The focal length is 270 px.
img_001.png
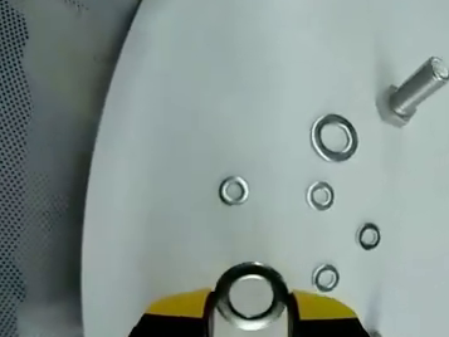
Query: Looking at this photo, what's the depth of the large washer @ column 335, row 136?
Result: 17.9 cm
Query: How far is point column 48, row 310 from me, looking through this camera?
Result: 16.5 cm
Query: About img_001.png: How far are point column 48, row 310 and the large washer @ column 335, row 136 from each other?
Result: 27.0 cm
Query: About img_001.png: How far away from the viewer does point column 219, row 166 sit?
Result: 18.0 cm
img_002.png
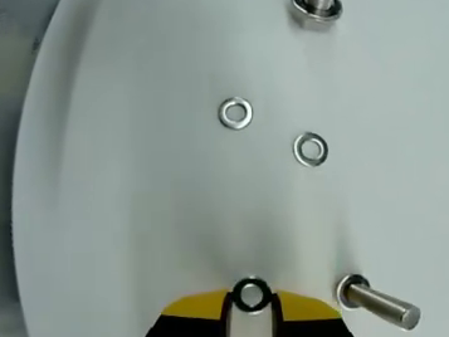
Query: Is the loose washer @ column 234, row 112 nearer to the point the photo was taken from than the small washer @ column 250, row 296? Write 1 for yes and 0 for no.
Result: 0
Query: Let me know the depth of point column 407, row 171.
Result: 13.1 cm
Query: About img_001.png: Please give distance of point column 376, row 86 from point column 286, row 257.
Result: 15.4 cm
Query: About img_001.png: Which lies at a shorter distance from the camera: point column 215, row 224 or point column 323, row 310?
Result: point column 323, row 310
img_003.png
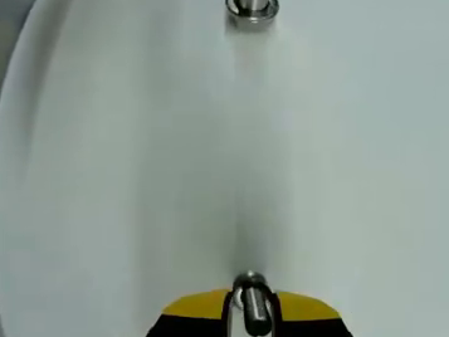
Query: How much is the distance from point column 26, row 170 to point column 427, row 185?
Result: 28.5 cm
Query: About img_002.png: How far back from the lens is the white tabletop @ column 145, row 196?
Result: 14.1 cm
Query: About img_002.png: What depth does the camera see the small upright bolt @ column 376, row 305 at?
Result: 8.3 cm
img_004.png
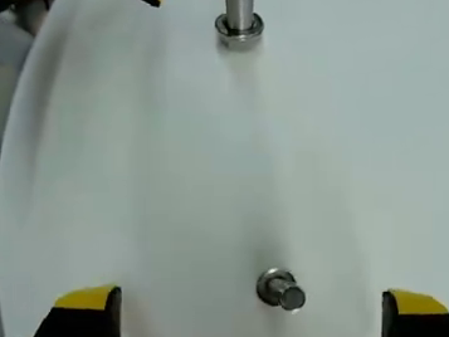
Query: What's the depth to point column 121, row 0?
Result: 23.8 cm
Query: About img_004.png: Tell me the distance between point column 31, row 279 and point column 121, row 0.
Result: 28.1 cm
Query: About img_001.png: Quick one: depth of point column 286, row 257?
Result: 16.4 cm
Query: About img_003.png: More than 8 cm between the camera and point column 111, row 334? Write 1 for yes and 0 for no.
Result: 1
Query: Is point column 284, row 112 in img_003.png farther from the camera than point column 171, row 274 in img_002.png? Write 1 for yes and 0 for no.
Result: 1
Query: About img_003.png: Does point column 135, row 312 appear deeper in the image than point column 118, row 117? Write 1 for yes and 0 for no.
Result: 0
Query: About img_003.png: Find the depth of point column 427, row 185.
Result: 14.3 cm
